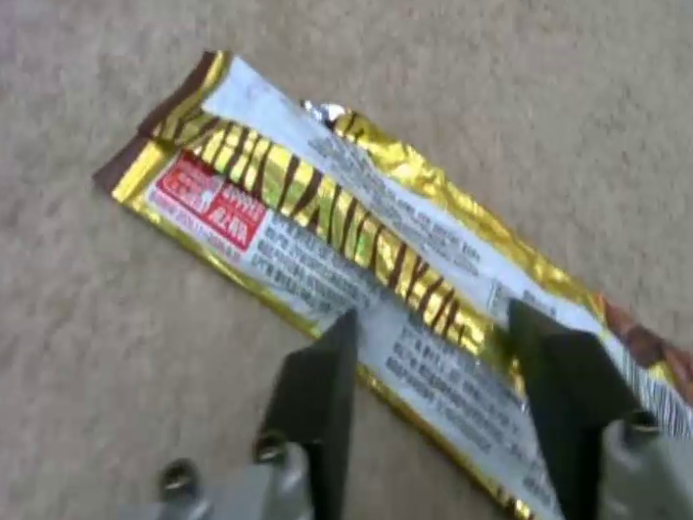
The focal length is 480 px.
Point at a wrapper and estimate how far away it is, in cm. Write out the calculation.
Location: (322, 212)
Opposite edges: (369, 384), (496, 218)
Size in the image = sqrt((496 - 369)^2 + (384 - 218)^2) = 209 px
Actual size: about 6.2 cm
Distance = focal length * actual size / size in the image = 480 * 6.2 / 209 = 14.2 cm
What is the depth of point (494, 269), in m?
0.15
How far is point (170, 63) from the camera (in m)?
0.17
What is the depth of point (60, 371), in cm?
11.6
